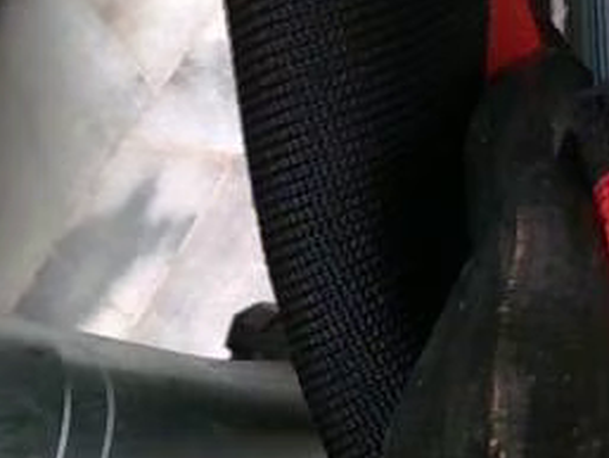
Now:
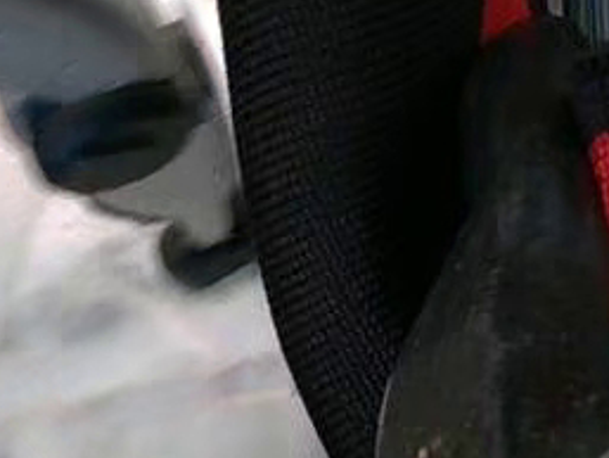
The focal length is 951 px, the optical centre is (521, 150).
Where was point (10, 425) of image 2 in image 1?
[165, 154]
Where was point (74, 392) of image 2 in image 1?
[227, 148]
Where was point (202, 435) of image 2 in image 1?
hidden
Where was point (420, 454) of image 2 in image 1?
on the gripper
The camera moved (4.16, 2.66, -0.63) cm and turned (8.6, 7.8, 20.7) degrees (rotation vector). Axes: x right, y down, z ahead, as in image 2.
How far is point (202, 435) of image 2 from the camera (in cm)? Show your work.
Match in image 1: hidden, so can't triangulate
Depth by eye ≈ 72.5 cm
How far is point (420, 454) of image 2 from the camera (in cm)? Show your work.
Match in image 1: it moves with the camera, so can't triangulate
Depth by eye ≈ 5.7 cm
